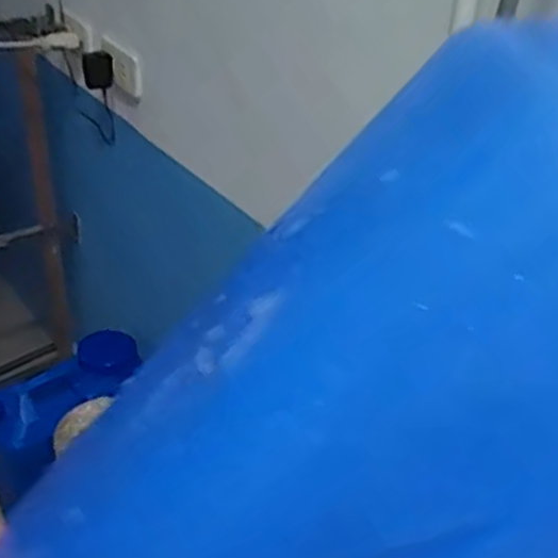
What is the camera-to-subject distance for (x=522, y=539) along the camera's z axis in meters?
0.219

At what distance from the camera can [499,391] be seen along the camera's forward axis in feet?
0.669

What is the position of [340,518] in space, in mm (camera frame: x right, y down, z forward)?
(19, 72, 220)

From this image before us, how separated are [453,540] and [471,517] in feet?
0.034

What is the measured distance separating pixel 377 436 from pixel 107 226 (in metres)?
1.573

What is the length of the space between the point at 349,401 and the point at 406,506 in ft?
0.122

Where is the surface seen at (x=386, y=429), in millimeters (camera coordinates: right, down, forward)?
(31, 44, 214)

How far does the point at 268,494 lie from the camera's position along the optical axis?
22.5 centimetres

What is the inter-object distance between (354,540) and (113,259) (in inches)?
65.00

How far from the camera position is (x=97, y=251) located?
5.922 feet

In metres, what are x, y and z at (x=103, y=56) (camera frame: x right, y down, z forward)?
(-0.283, -0.355, 1.303)

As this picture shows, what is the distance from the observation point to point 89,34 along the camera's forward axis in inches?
55.81

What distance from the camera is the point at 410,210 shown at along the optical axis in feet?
0.733

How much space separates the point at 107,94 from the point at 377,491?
1.245 meters

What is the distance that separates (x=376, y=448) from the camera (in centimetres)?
21.5

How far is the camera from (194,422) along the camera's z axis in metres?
0.257

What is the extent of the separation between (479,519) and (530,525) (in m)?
0.016

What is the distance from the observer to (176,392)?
0.275 m
